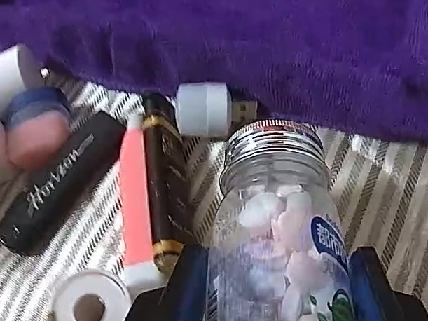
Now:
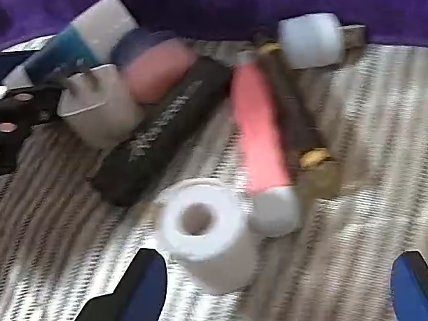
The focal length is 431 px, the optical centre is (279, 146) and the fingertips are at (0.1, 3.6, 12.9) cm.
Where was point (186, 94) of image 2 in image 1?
[79, 150]
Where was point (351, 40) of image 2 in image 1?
[243, 115]
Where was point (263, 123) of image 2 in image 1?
[141, 198]
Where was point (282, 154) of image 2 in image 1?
[151, 236]
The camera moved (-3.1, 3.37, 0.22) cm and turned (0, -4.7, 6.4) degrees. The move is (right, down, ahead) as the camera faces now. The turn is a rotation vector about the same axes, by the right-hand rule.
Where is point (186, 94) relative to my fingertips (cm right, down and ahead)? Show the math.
In image 1: (79, 150)
Lens distortion: significant, but it mostly cancels in the depth
Corrected for the turn = (79, 150) rotated by (0, 4.7, -6.4) degrees = (122, 169)
Disparity in y = 169 − 94 = 75 px
Pixels from centre = 169 − 146 = 23 px
Depth = (focal length × move down − pixels from centre × move ahead) ÷ disparity = (431 × 3.37 − 23 × 0.22) ÷ 75 = (1452.47 − 5.06) ÷ 75 = 1447.41 ÷ 75 = 19.3 cm
Right of the camera = (x − centre x) × depth ÷ focal length = (186 − 279) × 19.3 ÷ 431 = -4.2 cm
Down from the camera = (y − centre y) × depth ÷ focal length = (94 − 146) × 19.3 ÷ 431 = -2.3 cm
From the fingertips = (right, down, depth) − fingertips = (-4.2, -2.3, 19.3) − (0.1, 3.6, 12.9) = (-4.3, -5.9, 6.4) cm
Between the fingers? no
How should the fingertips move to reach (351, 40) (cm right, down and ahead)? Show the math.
In image 1: (243, 115)
Lens distortion: small
Corrected for the turn = (243, 115) rotated by (0, 4.7, -6.4) degrees = (275, 117)
Disparity in y = 117 − 40 = 77 px
Pixels from centre = 117 − 146 = -29 px
Depth = (focal length × move down − pixels from centre × move ahead) ÷ disparity = (431 × 3.37 − (-29) × 0.22) ÷ 77 = (1452.47 − (-6.38)) ÷ 77 = 1458.85 ÷ 77 = 18.9 cm
Right of the camera ≈ 3.3 cm
Down from the camera ≈ -4.8 cm
From the fingertips = (right, down, depth) − fingertips = (3.3, -4.8, 18.9) − (0.1, 3.6, 12.9) = (3.2, -8.4, 6.0) cm
Between the fingers? no
